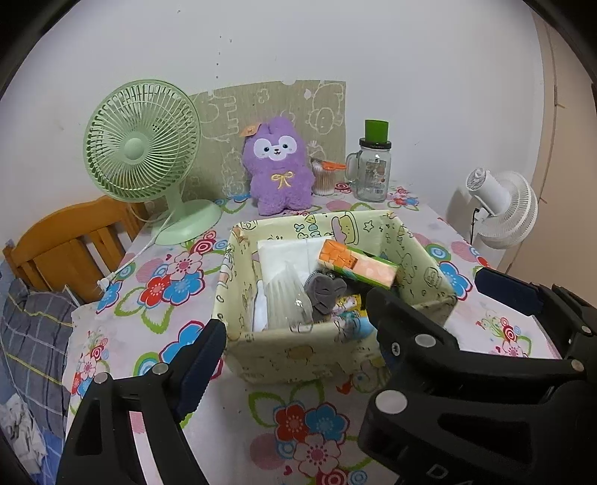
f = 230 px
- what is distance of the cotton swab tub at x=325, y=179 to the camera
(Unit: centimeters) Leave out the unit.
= 51.4
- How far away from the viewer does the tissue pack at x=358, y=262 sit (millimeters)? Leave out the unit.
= 204
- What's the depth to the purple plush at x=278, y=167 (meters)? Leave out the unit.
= 0.437
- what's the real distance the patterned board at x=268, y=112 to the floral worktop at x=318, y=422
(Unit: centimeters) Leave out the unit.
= 58.5
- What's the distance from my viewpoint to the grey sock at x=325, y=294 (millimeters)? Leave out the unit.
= 209
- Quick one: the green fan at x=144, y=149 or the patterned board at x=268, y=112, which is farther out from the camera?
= patterned board
